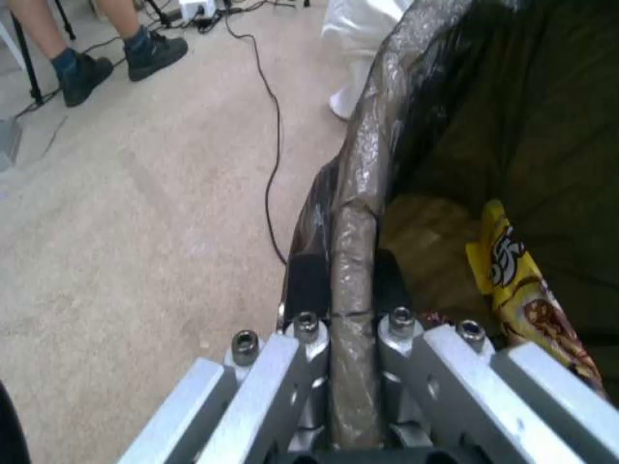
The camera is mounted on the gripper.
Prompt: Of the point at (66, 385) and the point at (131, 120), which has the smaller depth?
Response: The point at (66, 385) is nearer.

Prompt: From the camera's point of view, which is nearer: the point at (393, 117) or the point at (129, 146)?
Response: The point at (393, 117) is the nearer one.

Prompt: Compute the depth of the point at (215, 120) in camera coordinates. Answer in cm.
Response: Looks like 109.8cm.

